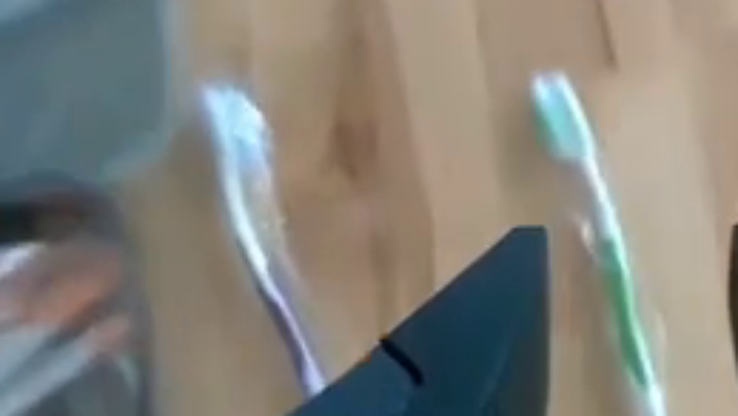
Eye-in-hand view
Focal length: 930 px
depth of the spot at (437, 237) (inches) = 14
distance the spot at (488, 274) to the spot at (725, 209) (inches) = 12
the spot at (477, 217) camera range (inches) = 14
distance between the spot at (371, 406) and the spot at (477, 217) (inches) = 12
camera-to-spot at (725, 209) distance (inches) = 15
